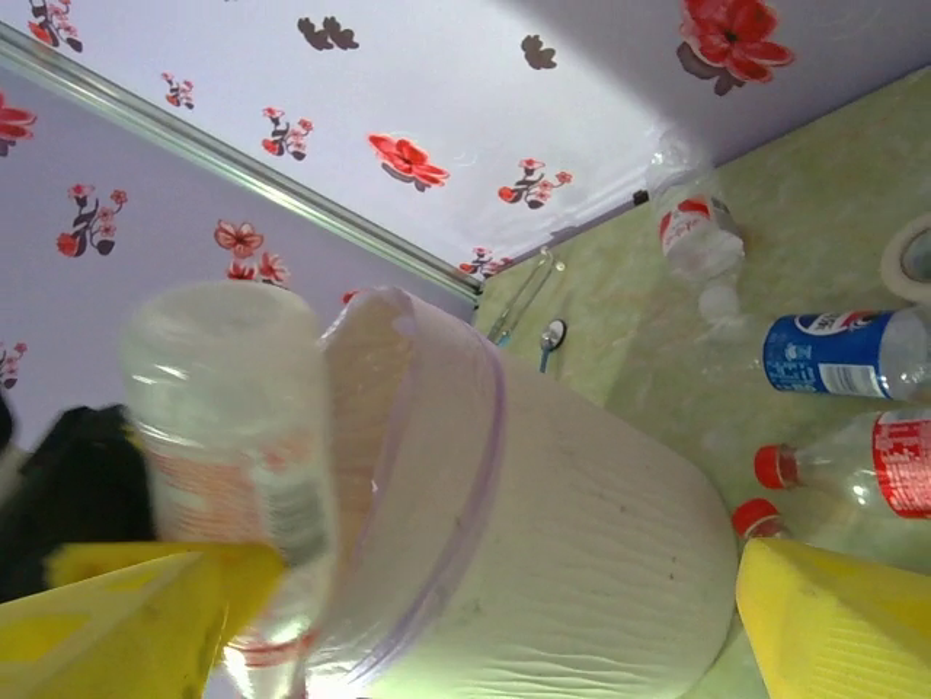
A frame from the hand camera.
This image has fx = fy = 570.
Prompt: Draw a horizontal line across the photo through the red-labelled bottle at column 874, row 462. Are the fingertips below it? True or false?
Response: True.

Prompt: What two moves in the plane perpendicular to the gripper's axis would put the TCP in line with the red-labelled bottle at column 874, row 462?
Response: The gripper should go 8.9 inches to the right and 4.6 inches down.

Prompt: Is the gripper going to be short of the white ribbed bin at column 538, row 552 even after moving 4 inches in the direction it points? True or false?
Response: true

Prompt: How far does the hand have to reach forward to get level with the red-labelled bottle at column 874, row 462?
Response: 7.5 inches from the fingertips.

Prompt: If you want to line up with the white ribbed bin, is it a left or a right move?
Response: Should be right.

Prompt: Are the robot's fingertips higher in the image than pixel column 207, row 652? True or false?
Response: True.

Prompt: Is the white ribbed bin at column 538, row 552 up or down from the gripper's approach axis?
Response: To aim directly at the white ribbed bin at column 538, row 552, the end effector must shift, in its own frame, down.

